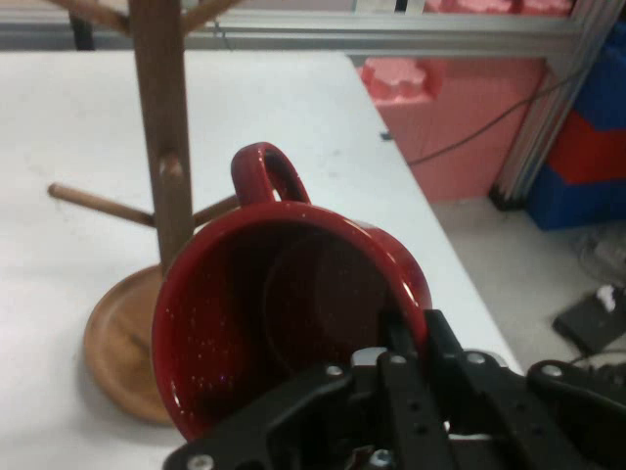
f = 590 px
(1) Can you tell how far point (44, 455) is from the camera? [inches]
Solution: 15.7 inches.
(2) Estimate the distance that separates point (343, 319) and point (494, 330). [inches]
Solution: 12.8 inches.
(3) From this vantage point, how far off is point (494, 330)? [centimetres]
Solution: 52.1 centimetres.
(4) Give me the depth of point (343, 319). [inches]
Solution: 9.2 inches.
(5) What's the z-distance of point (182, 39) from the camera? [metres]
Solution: 0.280 metres.
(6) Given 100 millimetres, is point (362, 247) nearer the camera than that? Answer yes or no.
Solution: No.
